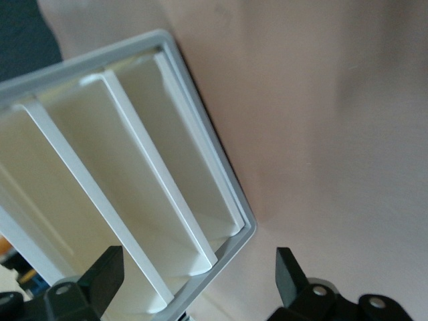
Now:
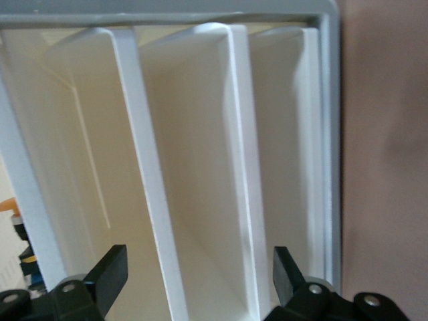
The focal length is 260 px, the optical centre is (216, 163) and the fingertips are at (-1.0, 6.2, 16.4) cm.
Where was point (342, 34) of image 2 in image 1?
[180, 49]
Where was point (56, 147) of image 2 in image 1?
[8, 199]
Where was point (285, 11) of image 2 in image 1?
[136, 50]
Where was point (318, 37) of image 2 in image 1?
[166, 57]
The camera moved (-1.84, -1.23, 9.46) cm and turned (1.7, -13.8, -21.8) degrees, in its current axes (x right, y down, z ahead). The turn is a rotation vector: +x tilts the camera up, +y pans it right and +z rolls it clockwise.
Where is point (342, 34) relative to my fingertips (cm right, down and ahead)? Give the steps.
Match in image 1: (180, 49)
Lens distortion: small
Corrected for the turn = (180, 49) rotated by (-1.7, 13.8, 21.8) degrees = (285, 63)
Disparity in x = 285 − 342 = -57 px
Pixels from centre = 285 − 216 = 69 px
Depth = (focal length × move right − pixels from centre × move ahead) / disparity = (260 × (-1.84) − 69 × 9.46) / (-57) = (-478.4 − 652.74) / (-57) = -1131.14 / (-57) = 19.8 cm
Right of the camera = (x − centre x) × depth / focal length = (342 − 216) × 19.8 / 260 = 9.6 cm
Down from the camera = (y − centre y) × depth / focal length = (34 − 163) × 19.8 / 260 = -9.8 cm
Offset = (right, down, depth) − fingertips = (9.6, -9.8, 19.8) − (-1.0, 6.2, 16.4) = (10.6, -16.0, 3.4) cm
Between the fingers? no
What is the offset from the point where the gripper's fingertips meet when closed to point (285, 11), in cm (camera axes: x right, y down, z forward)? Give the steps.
Match in image 1: (136, 50)
Lens distortion: small
Corrected for the turn = (136, 50) rotated by (-1.7, 13.8, 21.8) degrees = (244, 52)
Disparity in x = 244 − 285 = -41 px
Pixels from centre = 244 − 216 = 28 px
Depth = (focal length × move right − pixels from centre × move ahead) / disparity = (260 × (-1.84) − 28 × 9.46) / (-41) = (-478.4 − 264.88) / (-41) = -743.28 / (-41) = 18.1 cm
Right of the camera ≈ 4.9 cm
Down from the camera ≈ -10.7 cm
Offset = (right, down, depth) − fingertips = (4.9, -10.7, 18.1) − (-1.0, 6.2, 16.4) = (5.9, -16.9, 1.7) cm
Between the fingers? no
